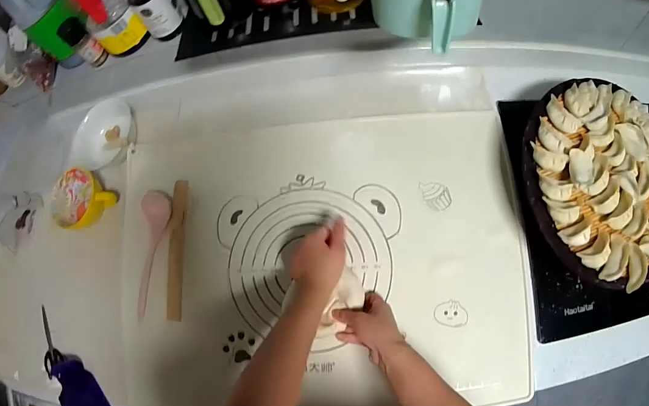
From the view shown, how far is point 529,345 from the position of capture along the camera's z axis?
0.510 meters

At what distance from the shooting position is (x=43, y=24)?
0.473 meters

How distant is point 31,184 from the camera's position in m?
0.707

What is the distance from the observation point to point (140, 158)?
683 mm

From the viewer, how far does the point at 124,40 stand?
54.4cm

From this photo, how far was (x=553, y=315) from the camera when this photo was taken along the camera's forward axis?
0.514m

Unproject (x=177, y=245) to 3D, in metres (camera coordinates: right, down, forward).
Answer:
(-0.252, 0.071, 0.608)

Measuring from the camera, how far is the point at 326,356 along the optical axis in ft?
1.823

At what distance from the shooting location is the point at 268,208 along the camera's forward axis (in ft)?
2.059

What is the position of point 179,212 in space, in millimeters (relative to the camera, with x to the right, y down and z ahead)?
(-251, 15, 617)

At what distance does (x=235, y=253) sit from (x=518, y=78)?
0.609m

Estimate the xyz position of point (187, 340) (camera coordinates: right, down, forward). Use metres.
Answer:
(-0.235, 0.234, 0.583)

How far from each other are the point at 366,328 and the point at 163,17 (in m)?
0.570

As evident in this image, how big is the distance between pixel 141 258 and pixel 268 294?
250 millimetres

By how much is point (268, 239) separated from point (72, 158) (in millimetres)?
492

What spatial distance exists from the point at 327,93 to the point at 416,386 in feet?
1.685

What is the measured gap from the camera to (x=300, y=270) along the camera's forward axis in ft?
1.668
